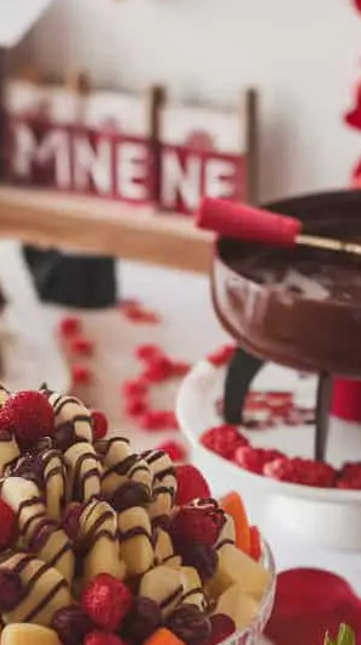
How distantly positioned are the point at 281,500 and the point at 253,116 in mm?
1051

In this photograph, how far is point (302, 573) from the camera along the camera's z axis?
157 centimetres

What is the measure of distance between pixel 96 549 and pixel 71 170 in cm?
172

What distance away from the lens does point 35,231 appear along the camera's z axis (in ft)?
8.41

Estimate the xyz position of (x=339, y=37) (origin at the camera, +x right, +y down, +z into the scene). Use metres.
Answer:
(0.23, -0.41, 2.56)

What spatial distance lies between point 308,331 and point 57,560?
0.53 metres

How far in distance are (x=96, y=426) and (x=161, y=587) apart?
0.16 metres

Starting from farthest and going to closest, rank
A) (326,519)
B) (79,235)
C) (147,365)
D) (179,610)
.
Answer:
(79,235)
(147,365)
(326,519)
(179,610)

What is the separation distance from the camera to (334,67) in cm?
258

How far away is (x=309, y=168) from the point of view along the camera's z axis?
2650 millimetres

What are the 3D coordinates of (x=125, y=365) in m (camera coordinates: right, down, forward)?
(-0.06, 0.05, 2.05)

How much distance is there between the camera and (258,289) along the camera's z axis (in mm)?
1604

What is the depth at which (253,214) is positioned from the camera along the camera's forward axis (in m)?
1.70

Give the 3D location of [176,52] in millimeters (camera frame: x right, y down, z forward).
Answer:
(-6, -412, 2706)

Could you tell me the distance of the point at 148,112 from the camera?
2.70m

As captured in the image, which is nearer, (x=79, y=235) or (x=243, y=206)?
(x=243, y=206)

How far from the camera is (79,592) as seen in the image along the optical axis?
1118mm

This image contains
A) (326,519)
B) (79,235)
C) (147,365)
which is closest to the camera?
(326,519)

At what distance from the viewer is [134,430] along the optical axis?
6.20 ft

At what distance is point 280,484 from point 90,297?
690 mm

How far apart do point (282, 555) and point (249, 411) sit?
0.20 meters

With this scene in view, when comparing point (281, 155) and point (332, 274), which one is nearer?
point (332, 274)

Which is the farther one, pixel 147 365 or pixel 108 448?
pixel 147 365
